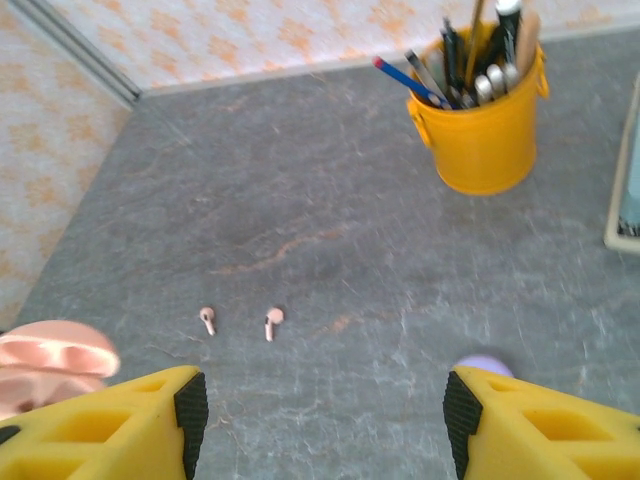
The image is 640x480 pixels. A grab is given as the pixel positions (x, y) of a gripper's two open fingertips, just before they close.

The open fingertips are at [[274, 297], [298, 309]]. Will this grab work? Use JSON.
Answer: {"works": false, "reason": "misses"}

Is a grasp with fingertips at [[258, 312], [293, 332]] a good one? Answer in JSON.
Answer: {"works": true}

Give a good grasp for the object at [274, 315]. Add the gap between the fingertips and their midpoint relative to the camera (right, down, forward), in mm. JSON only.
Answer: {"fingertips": [[262, 317], [285, 332]], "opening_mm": 34, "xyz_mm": [-51, 90, 400]}

